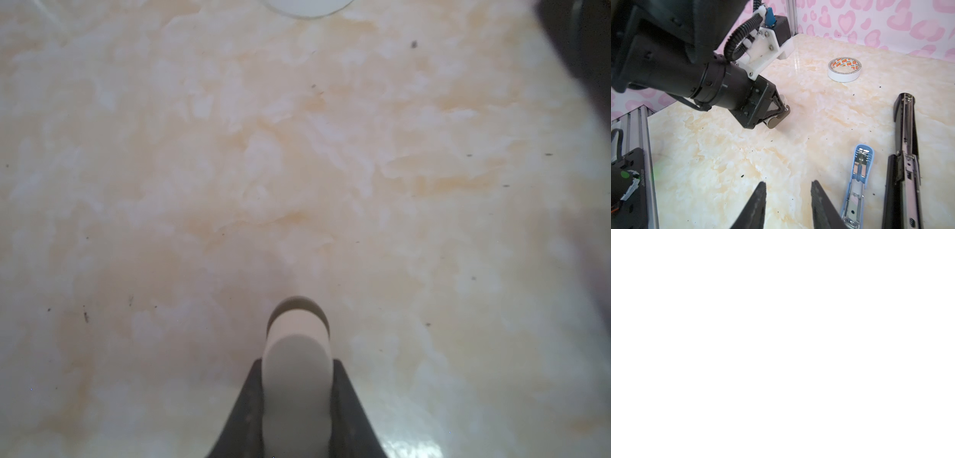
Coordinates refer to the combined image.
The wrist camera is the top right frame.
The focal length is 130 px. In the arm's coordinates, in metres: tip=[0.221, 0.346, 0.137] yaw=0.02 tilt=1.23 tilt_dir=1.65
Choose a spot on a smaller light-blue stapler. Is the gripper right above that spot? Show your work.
Smaller light-blue stapler: at (858, 182)
Where the gripper would land: (802, 215)
Gap right in the image ≈ 0.088 m
Gap up in the image ≈ 0.033 m
Image right, in the arm's axes = (cos(yaw), sin(yaw)) = (cos(0.02), sin(0.02)) = (1.000, 0.020)
Image up, in the arm's axes = (-sin(yaw), cos(yaw)) = (-0.020, 1.000)
Move = gap right × image right + gap up × image up = 0.088 × (1.000, 0.020) + 0.033 × (-0.020, 1.000) = (0.087, 0.035) m
Target = tip + move = (0.221, 0.346) + (0.087, 0.035) = (0.308, 0.381) m
Length of the move = √(0.087² + 0.035²) = 0.094 m
Lined up (within 0.02 m)? 0.094 ≥ 0.02, so no
